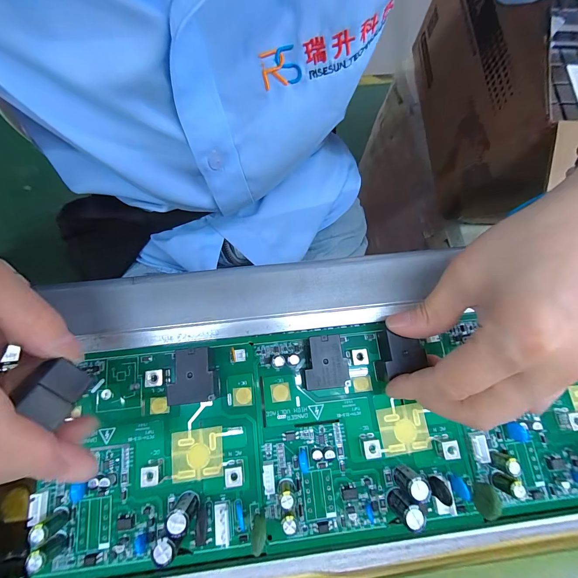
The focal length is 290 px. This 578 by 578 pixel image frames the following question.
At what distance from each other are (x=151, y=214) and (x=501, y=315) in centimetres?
31.8

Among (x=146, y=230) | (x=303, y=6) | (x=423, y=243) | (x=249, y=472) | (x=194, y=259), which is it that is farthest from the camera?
(x=423, y=243)

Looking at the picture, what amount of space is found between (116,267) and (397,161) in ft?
2.03

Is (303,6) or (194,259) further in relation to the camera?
(194,259)

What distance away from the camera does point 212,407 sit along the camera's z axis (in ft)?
0.61

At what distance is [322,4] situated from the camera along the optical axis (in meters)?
0.14

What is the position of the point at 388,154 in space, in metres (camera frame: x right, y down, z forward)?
(0.239, -0.323, 0.695)

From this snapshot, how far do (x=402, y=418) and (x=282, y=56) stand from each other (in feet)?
0.75

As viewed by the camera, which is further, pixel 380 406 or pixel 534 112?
pixel 534 112

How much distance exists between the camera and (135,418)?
0.18 metres

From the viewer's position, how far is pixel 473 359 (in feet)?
0.42

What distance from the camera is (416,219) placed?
62.3 cm

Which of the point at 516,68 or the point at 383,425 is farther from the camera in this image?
the point at 516,68

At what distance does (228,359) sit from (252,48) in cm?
18.3

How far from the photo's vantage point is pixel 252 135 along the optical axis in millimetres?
193

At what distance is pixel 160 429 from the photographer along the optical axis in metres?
0.18

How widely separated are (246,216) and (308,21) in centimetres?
17.2

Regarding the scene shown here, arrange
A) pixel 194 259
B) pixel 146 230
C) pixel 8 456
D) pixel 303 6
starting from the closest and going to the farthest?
pixel 8 456 → pixel 303 6 → pixel 194 259 → pixel 146 230

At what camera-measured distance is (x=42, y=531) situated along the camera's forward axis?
153 millimetres

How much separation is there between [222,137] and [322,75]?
7.2 cm

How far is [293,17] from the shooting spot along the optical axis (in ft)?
0.48

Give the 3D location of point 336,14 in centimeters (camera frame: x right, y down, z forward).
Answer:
(2.3, -13.3, 14.0)

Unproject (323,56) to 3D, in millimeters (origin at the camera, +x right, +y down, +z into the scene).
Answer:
(18, -124, 155)
